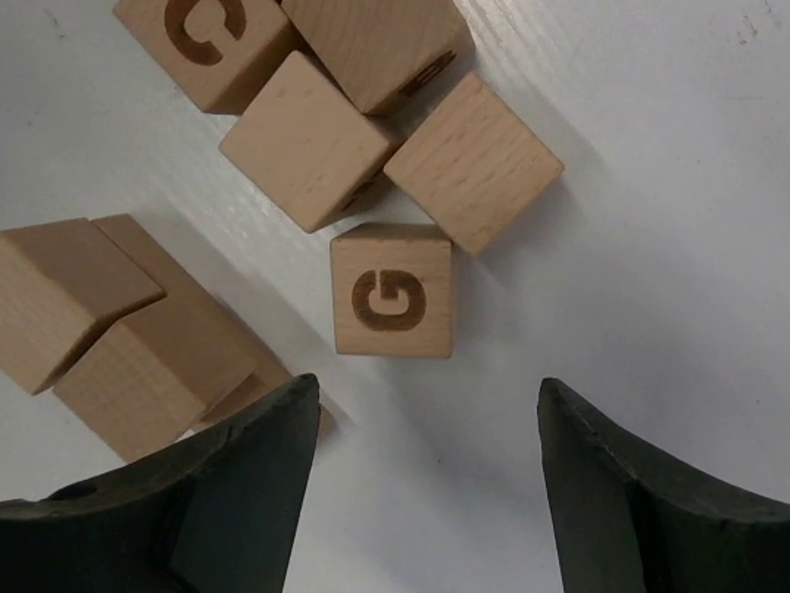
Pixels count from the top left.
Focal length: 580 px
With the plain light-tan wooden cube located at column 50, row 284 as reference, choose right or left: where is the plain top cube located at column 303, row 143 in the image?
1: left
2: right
2

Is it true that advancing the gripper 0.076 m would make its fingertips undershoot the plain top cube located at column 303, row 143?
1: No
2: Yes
1

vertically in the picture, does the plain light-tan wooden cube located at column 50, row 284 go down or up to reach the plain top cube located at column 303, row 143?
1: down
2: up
2

